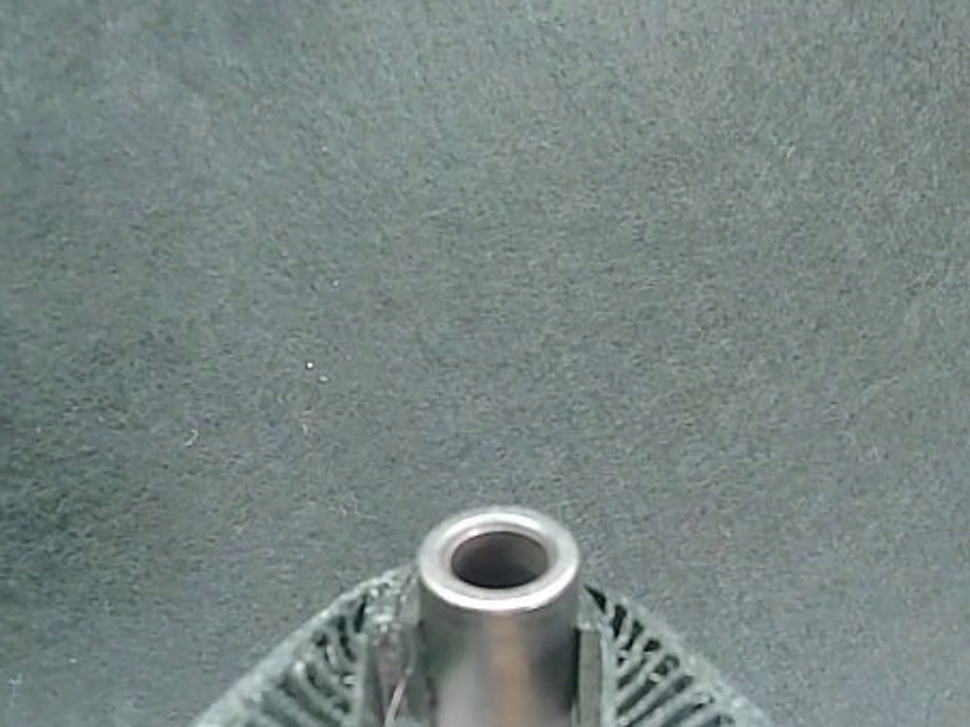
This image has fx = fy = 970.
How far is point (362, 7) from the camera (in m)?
0.243
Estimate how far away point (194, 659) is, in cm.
20.7
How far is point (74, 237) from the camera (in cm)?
21.3
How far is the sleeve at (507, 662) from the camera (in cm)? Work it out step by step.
Physical size ≈ 2.0 cm
Edge pixels: (417, 659), (578, 665)
Size in the image = sqrt((578 - 417)^2 + (665 - 659)^2) = 161 px
Depth = focal length * physical size / size in the image = 970 * 2.0 / 161 = 12.0 cm
